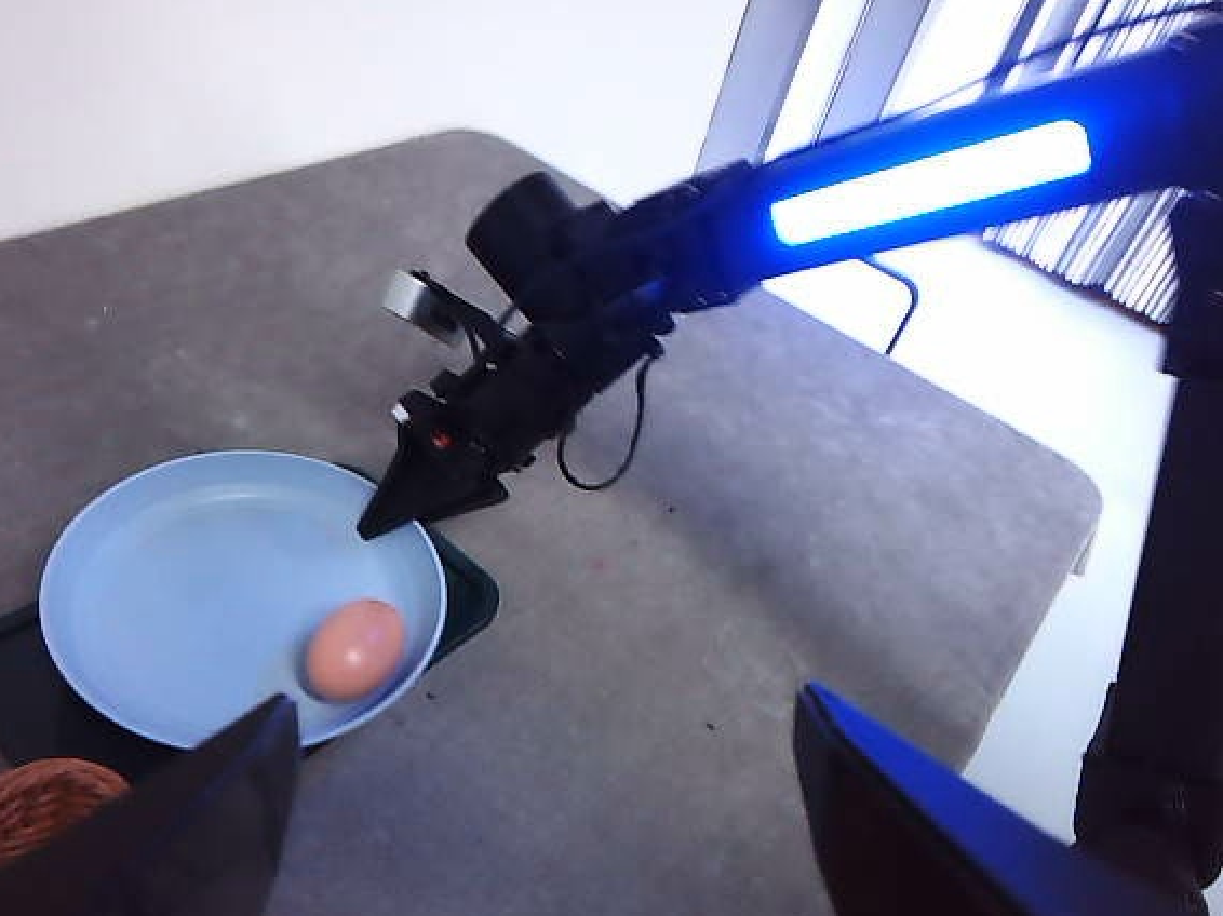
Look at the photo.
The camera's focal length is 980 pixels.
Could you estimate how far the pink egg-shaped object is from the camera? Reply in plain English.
It's roughly 52.1 cm from the lens.
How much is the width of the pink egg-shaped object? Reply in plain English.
roughly 5.0 cm
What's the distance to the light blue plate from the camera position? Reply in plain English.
Somewhere near 56.7 cm.
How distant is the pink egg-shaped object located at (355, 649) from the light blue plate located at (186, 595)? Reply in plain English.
My estimate is 11.8 cm.
